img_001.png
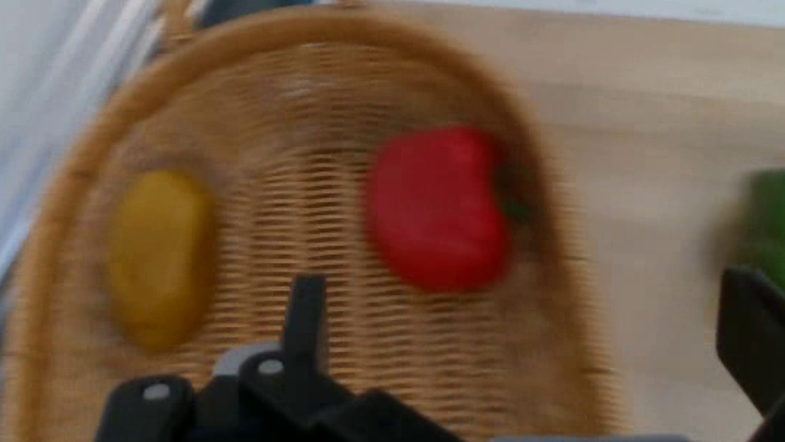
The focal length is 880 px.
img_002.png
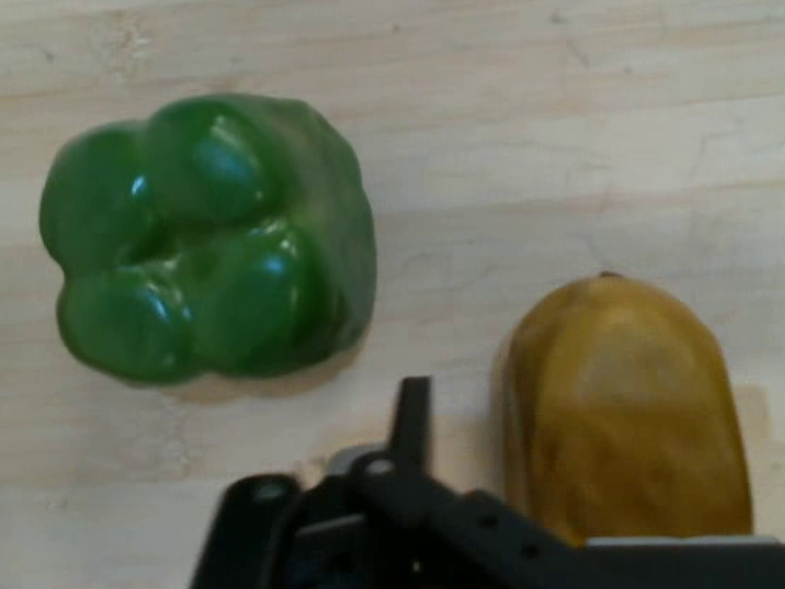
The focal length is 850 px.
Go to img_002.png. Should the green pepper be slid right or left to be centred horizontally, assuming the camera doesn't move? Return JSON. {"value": "right"}
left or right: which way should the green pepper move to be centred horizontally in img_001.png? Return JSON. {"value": "left"}
